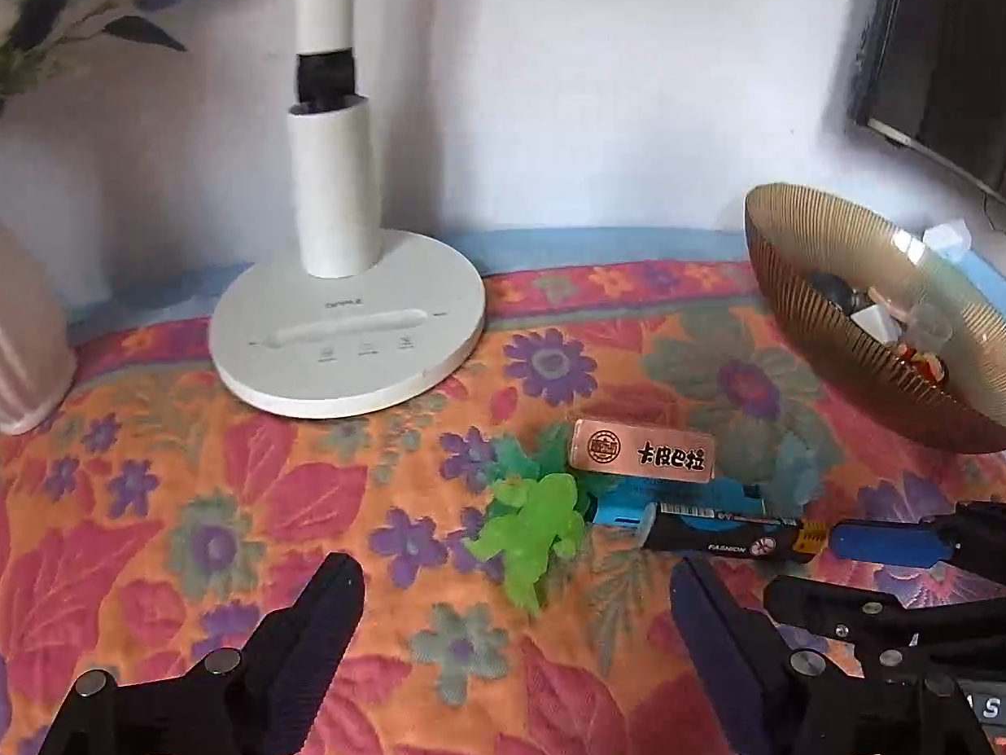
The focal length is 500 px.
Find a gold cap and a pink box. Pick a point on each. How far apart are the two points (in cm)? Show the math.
Gold cap: pixel (809, 542), depth: about 17.7 cm
Pink box: pixel (642, 451), depth: about 18.1 cm
Difference in the image plane: about 8.3 cm
Depth difference = 18.1 - 17.7 = 0.4 cm
Distance = sqrt(difference in the image plane^2 + depth difference^2) = sqrt(8.3^2 + 0.4^2) = 8.3 cm
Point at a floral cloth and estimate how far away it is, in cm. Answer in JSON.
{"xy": [113, 536], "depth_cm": 16.3}
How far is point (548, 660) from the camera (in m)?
0.158
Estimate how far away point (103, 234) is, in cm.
25.6
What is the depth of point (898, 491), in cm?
21.9
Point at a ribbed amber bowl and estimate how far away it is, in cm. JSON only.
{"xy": [830, 323], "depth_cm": 20.7}
